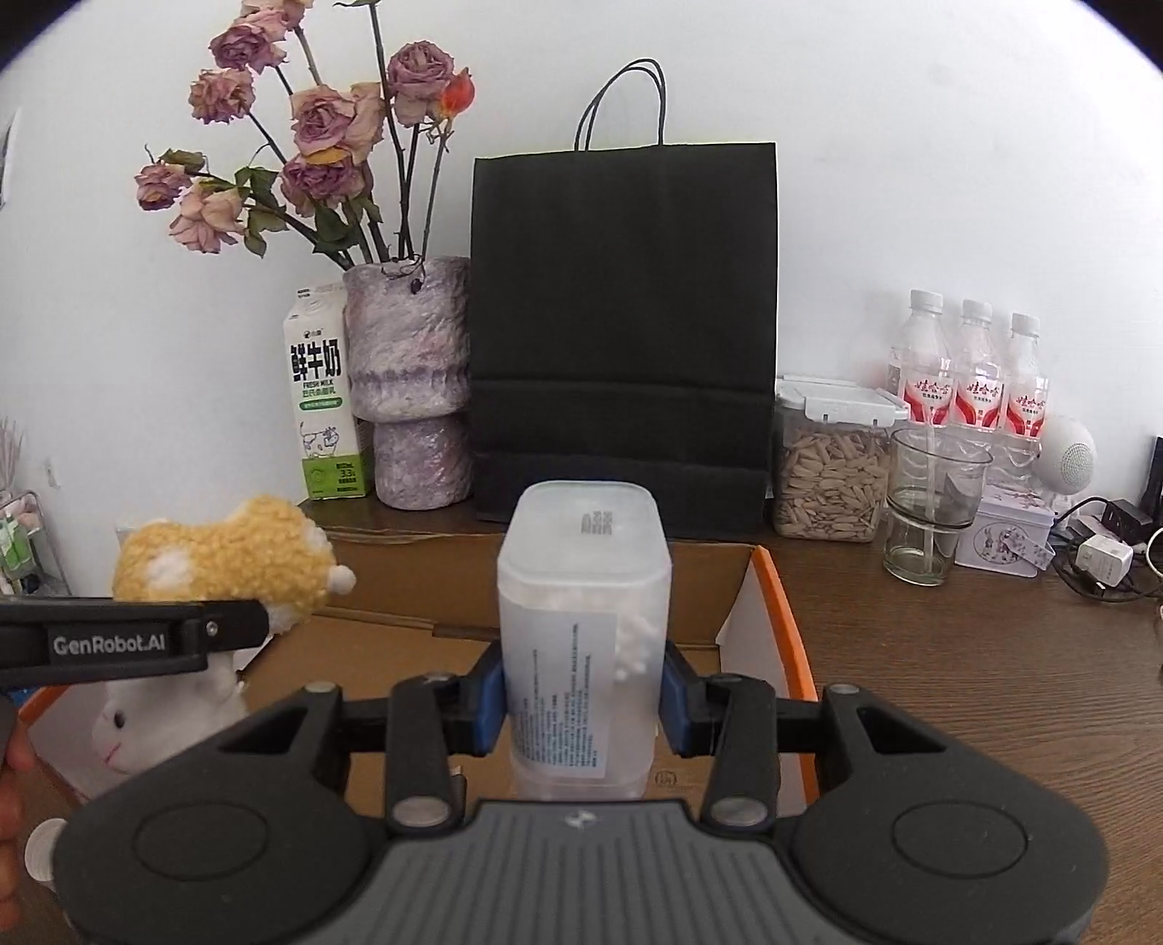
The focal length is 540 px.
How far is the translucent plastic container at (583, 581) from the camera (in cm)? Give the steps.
Real size ≈ 3.3 cm
Edges: (501, 640), (664, 640)
Size in pixels = 664 - 501 = 163 px
Distance from the camera = focal length · real size / size in pixels = 540 · 3.3 / 163 = 10.9 cm
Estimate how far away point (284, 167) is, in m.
0.305
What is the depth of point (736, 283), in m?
0.363
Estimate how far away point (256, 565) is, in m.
0.182
